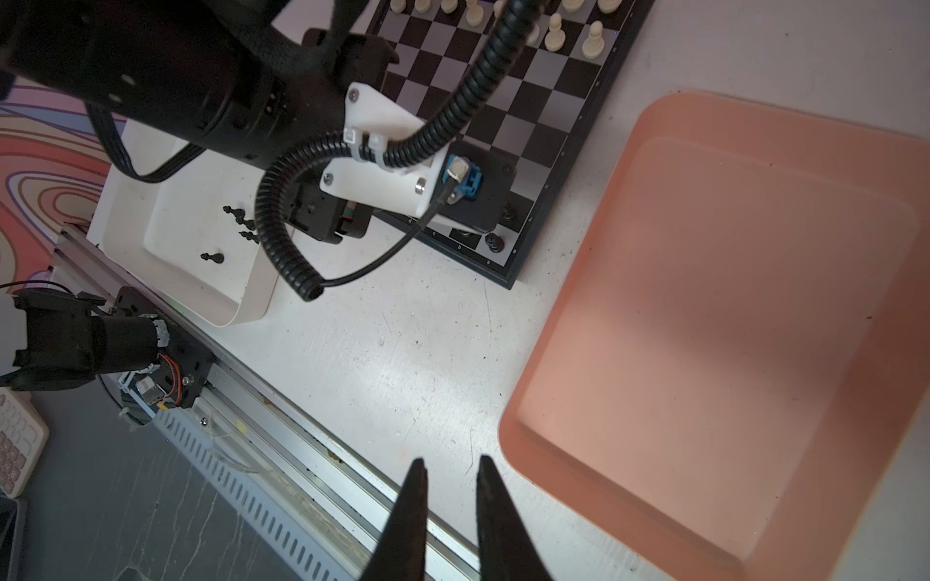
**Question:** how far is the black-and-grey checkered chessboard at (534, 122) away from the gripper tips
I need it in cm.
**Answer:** About 26.2 centimetres

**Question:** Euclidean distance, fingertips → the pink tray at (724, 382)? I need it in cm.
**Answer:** About 23.5 centimetres

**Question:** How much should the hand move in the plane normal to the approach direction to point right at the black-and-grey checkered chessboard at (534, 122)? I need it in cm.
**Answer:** 7.4 centimetres to the right, 8.2 centimetres up

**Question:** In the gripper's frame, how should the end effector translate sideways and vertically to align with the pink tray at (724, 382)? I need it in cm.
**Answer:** 19.5 centimetres to the right, 6.9 centimetres down

